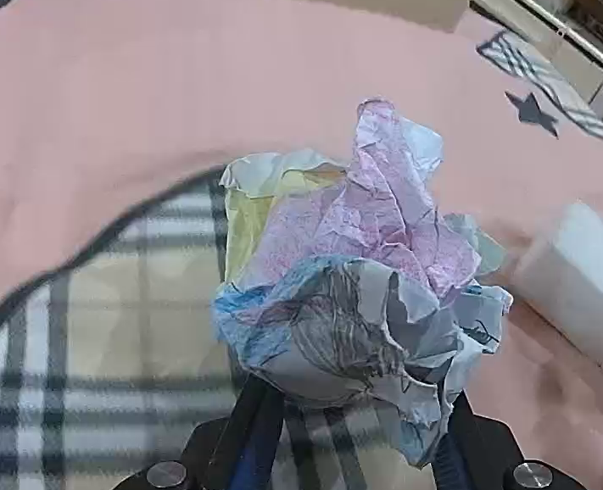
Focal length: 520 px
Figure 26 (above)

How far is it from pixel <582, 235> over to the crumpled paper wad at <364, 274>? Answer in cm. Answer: Approx. 14.2 cm.
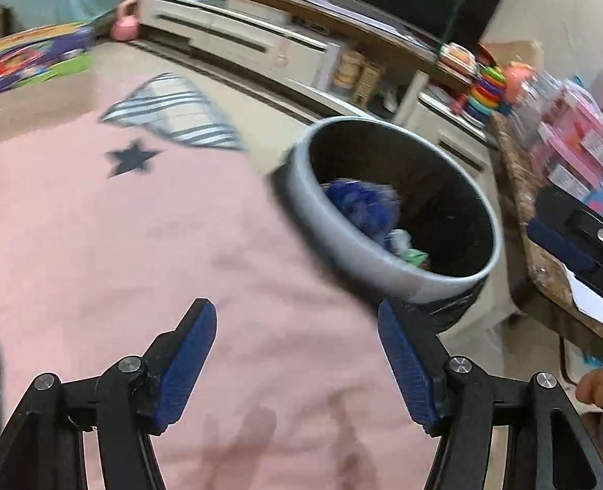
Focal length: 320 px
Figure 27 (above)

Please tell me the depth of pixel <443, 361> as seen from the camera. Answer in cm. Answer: Approx. 7.9 cm.
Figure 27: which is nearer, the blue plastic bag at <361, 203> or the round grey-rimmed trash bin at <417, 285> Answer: The round grey-rimmed trash bin.
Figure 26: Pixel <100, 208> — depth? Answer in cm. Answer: Approx. 16.9 cm.
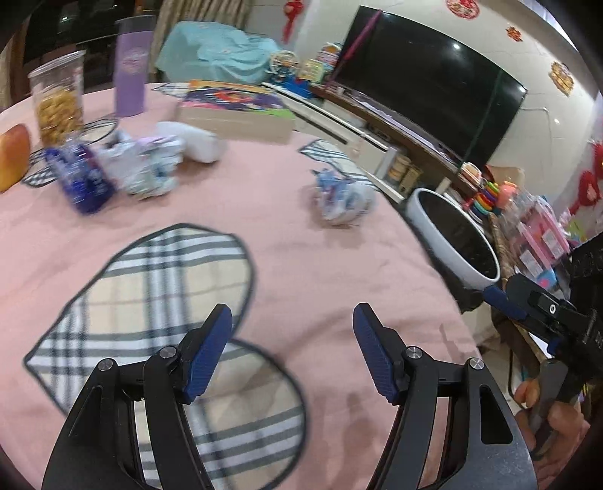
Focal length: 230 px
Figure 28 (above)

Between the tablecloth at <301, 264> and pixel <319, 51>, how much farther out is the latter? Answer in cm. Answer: Approx. 121.7 cm.
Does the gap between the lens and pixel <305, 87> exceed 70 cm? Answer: Yep.
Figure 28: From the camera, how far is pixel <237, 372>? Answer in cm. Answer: Approx. 12.4 cm.
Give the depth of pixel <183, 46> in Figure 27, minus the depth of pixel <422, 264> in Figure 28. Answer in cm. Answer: 108.0 cm.
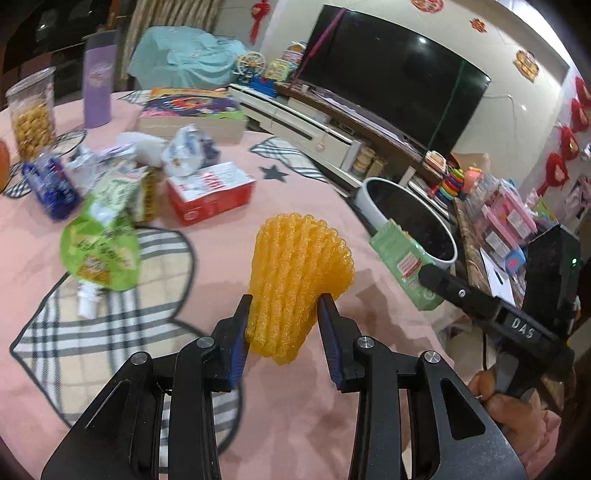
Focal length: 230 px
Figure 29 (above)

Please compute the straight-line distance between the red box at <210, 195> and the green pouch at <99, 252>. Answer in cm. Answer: Approx. 11.7 cm.
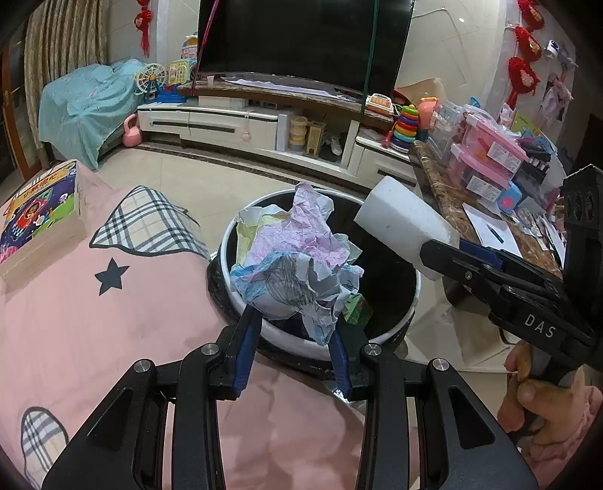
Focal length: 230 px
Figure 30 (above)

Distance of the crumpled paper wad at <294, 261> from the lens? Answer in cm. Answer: Approx. 8.6 cm.
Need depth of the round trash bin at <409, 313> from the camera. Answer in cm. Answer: Approx. 17.8 cm.
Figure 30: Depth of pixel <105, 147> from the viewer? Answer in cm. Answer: Approx. 119.6 cm.
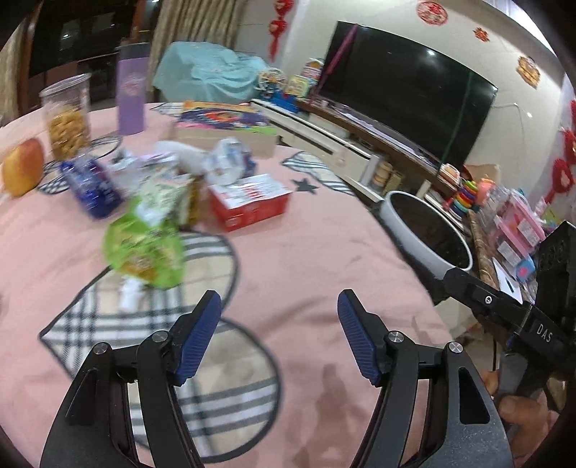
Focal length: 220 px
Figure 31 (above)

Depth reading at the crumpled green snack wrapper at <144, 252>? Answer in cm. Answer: Approx. 15.1 cm.
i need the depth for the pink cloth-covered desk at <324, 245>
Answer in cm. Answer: Approx. 25.1 cm.
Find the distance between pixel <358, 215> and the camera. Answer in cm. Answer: Approx. 32.0 cm.
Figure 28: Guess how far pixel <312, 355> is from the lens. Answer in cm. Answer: Approx. 14.5 cm.
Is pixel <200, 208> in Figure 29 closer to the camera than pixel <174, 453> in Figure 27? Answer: Nope.
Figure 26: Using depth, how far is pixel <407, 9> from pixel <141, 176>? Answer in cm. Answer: Approx. 25.6 cm.
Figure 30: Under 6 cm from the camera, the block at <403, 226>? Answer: Nope.
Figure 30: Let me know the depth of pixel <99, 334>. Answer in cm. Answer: Approx. 15.4 cm.
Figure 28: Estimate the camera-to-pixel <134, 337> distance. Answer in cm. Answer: Approx. 11.4 cm.
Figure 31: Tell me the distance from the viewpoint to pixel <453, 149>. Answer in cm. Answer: Approx. 95.8 cm.
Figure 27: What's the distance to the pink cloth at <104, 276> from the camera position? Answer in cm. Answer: Approx. 16.6 cm.
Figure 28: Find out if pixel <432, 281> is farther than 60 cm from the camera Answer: Nope.
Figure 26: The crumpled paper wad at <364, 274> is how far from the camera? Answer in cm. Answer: Approx. 8.5 cm.
